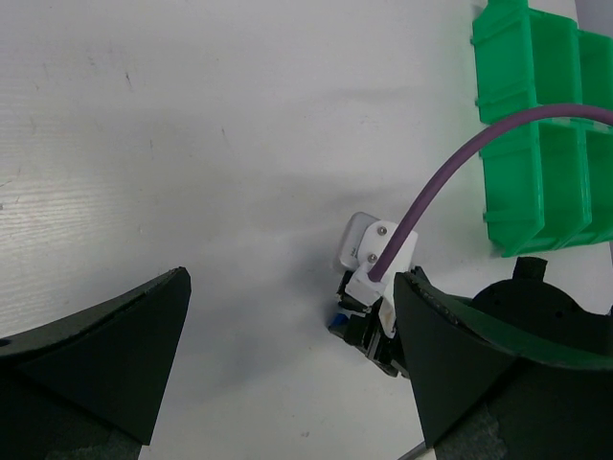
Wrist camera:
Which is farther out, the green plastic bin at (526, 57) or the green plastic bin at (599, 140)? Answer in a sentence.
The green plastic bin at (599, 140) sits farther back.
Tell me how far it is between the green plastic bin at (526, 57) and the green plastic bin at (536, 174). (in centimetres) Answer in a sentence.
It's about 14.6 centimetres.
